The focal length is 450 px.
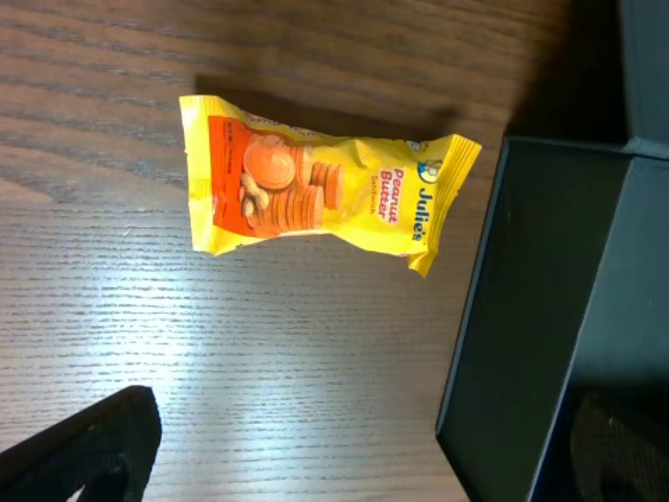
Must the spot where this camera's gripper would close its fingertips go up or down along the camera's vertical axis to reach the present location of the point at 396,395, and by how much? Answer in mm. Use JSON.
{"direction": "down", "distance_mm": 50}

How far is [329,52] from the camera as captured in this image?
0.650ft

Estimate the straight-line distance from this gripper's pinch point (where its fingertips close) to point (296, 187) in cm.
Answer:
10.7

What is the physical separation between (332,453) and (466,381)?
0.090 metres

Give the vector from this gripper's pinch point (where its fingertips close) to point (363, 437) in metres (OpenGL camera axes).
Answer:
(0.012, -0.076, -0.171)

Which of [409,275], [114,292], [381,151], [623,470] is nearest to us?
[623,470]

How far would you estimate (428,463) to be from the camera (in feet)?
0.925

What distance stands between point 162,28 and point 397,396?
0.714 feet

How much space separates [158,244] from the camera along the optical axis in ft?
0.691

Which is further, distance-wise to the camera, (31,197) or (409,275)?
(409,275)

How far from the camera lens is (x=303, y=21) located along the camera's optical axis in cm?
19.3

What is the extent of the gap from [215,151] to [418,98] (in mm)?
97

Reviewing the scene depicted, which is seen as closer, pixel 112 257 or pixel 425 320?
pixel 112 257

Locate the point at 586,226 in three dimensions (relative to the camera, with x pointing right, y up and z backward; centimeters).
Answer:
(9.7, 0.9, -16.9)

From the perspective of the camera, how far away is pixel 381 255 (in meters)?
0.232

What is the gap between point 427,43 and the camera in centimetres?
20.4

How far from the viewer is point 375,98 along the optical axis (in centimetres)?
20.8

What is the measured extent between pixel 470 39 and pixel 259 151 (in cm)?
11.3

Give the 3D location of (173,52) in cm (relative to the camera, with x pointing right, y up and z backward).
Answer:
(-6.5, 8.1, -18.8)

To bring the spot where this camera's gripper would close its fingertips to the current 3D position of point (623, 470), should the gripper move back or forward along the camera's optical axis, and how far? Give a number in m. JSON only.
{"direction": "back", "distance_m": 0.021}

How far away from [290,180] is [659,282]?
0.244 metres

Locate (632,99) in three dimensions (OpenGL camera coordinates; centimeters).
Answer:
(10.3, 5.2, -14.9)

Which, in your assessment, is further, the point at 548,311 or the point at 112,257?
the point at 112,257

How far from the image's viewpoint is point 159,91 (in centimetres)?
19.1

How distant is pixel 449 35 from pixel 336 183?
91mm

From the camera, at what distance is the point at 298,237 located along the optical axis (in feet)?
0.727

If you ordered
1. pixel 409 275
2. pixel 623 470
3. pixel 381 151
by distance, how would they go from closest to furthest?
pixel 623 470
pixel 381 151
pixel 409 275
